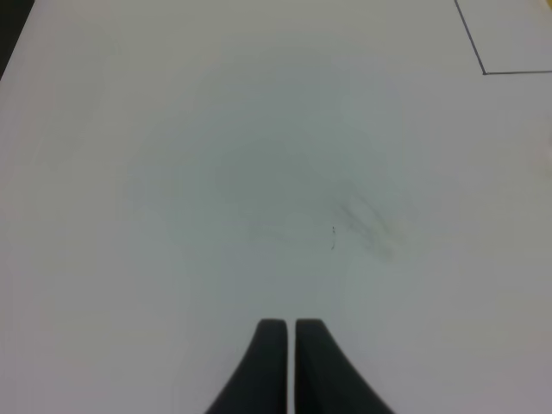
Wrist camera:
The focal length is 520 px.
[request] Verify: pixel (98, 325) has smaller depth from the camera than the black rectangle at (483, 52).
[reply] yes
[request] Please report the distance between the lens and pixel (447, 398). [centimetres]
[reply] roughly 34.3 centimetres
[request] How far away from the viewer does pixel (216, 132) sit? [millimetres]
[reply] roughly 468 millimetres
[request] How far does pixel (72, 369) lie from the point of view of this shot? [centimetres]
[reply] roughly 34.7 centimetres
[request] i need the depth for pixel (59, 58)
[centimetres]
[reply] roughly 51.8 centimetres
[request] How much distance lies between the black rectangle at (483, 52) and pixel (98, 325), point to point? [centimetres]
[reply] roughly 43.8 centimetres
